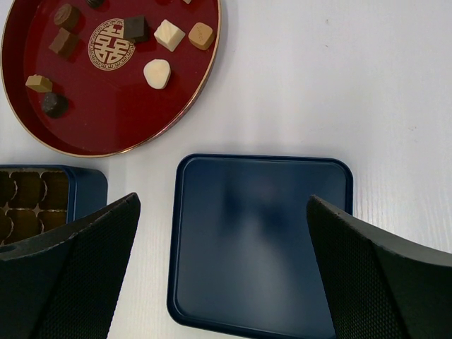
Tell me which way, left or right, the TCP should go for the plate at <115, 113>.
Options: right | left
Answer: left
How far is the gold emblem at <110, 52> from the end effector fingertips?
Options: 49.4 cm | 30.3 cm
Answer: 30.3 cm
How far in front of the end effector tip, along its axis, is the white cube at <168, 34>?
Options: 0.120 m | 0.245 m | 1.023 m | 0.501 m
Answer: 0.245 m
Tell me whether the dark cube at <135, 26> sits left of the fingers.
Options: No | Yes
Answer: Yes
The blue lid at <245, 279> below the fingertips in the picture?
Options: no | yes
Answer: yes
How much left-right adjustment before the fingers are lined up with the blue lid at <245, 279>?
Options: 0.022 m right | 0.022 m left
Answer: 0.022 m right
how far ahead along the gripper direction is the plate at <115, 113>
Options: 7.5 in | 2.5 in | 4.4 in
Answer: 7.5 in
